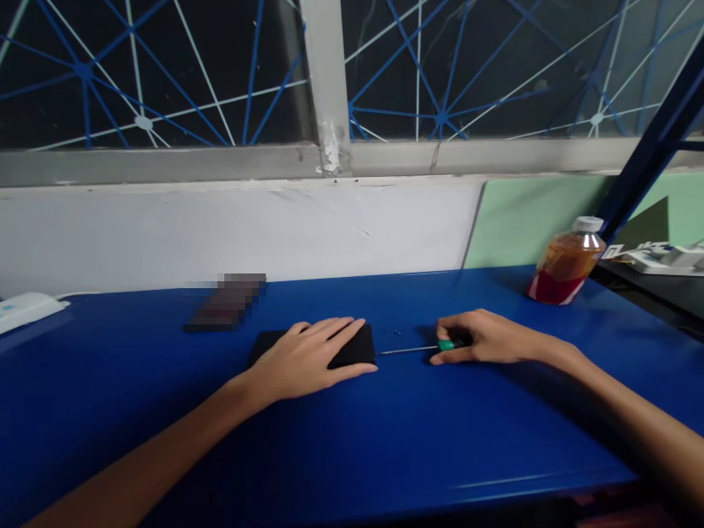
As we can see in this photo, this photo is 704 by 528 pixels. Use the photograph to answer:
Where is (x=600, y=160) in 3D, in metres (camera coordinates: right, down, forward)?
(0.486, -0.265, 0.480)

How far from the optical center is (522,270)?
20.97 inches

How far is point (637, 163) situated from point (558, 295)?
0.297 meters

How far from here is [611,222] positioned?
0.452 m

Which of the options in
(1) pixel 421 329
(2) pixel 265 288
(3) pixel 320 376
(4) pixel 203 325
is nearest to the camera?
(3) pixel 320 376

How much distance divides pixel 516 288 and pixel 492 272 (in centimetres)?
6.0

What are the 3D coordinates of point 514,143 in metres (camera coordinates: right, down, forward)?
(0.313, -0.306, 0.483)

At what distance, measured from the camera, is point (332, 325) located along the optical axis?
361mm

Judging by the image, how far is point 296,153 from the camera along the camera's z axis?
1.455 feet

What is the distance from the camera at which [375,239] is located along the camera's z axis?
1.595 feet

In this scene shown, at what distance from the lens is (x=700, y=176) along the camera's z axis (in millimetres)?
478

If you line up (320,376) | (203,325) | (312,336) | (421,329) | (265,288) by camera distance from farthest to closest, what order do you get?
1. (265,288)
2. (203,325)
3. (421,329)
4. (312,336)
5. (320,376)

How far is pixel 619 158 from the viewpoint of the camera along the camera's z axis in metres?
0.479

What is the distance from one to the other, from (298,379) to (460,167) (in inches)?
20.40

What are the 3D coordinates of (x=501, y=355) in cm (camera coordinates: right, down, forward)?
(15.4, 12.3, 26.6)

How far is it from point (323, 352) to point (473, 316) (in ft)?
0.594

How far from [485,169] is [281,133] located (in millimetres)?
378

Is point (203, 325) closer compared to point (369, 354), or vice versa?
point (369, 354)

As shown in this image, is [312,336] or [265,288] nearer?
[312,336]

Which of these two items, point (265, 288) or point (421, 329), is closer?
point (421, 329)

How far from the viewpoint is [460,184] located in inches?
16.90

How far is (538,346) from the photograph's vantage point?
0.831 feet

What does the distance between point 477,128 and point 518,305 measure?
17.23 inches
